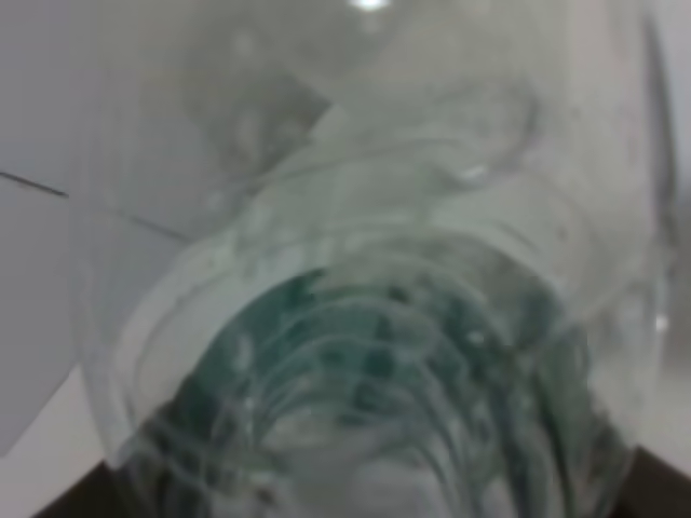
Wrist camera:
Operator: Find the distance between pixel (21, 84) and the camera. Answer in centimeters. Tell me briefly.
Robot: Roughly 38.1 centimeters from the viewpoint.
Operator: For pixel (23, 484) and pixel (27, 188), whose distance to the camera is larger? Tell me briefly.
Robot: Pixel (23, 484) is further away.
Operator: How far away from the viewer does pixel (446, 72) sit, in centimeters? Tell me briefly.
Robot: 31.4 centimeters.
Operator: What is the distance between the camera and pixel (462, 89), in centimeters? Tell me briefly.
Robot: It's 31.2 centimeters away.
Operator: Which has the larger depth value, pixel (53, 472) or pixel (512, 94)? Tell me briefly.
Robot: My answer is pixel (53, 472).
